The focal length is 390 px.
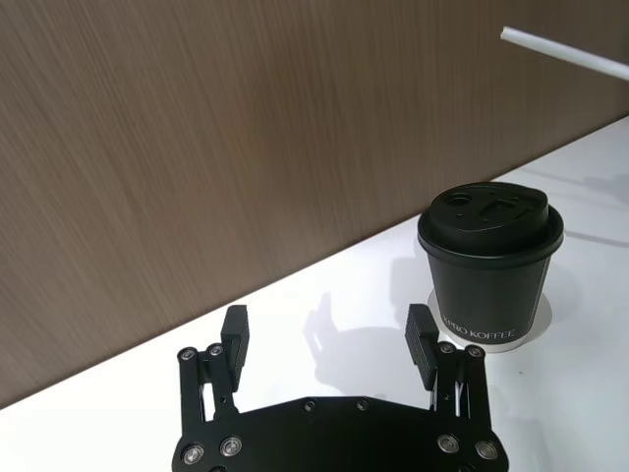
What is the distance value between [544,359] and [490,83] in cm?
32.5

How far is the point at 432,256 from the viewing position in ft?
0.788

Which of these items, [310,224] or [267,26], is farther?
[310,224]

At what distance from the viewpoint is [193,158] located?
1.084 feet

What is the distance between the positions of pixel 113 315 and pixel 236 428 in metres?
0.293

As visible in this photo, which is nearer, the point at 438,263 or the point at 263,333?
the point at 438,263

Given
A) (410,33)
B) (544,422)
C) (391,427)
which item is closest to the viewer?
(391,427)

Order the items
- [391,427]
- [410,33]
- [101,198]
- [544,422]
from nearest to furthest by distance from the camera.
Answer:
[391,427], [544,422], [101,198], [410,33]

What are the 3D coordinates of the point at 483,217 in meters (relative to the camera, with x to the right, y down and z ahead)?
(0.101, -0.012, 0.229)

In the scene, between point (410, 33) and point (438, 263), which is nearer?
point (438, 263)

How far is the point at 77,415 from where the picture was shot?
320mm

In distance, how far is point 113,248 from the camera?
331mm

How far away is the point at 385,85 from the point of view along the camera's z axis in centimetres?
38.9

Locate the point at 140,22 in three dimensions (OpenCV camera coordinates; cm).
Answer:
(-12.4, -15.5, 27.4)

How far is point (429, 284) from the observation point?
1.214 feet

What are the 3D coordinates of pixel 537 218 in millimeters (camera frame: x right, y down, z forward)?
(130, -11, 224)

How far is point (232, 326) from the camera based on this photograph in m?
0.161

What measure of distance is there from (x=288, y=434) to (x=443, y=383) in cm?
6.2

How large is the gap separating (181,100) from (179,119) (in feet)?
0.048

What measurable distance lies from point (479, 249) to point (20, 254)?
1.097 ft

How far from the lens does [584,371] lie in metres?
0.255

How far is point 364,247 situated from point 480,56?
24.9 cm

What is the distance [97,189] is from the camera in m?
0.306
